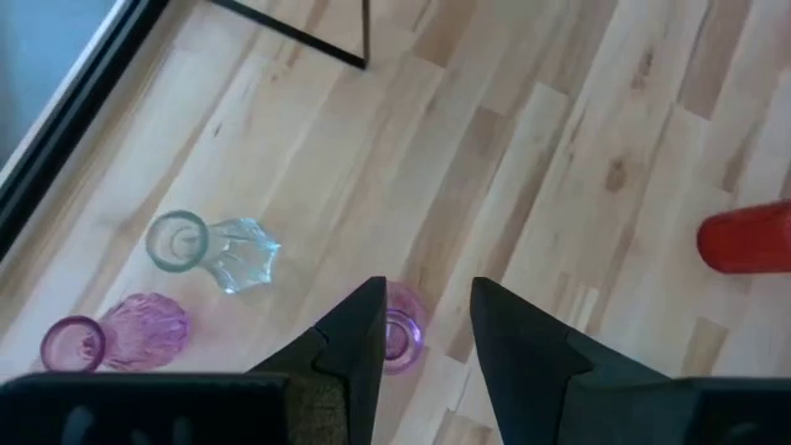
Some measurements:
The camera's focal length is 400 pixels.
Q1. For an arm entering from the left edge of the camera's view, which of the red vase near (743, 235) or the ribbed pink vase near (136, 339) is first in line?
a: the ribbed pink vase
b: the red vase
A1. a

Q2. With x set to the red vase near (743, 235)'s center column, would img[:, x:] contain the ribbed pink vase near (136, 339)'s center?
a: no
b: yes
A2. a

